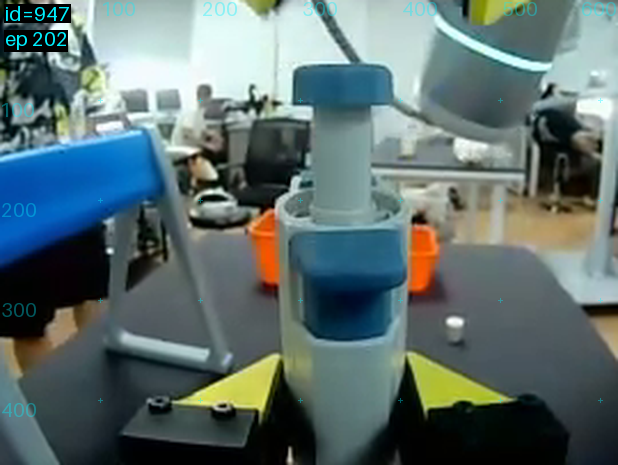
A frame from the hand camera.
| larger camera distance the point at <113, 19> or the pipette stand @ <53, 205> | point at <113, 19> |
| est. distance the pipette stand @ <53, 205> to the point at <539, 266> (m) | 0.80 |
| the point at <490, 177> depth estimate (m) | 1.91 |
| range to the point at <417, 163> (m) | 2.09 |
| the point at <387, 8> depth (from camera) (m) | 5.02 |
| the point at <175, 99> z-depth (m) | 5.78 |
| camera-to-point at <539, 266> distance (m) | 0.83 |
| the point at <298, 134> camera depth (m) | 3.63 |
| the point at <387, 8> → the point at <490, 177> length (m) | 3.87 |
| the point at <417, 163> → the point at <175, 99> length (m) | 4.48 |
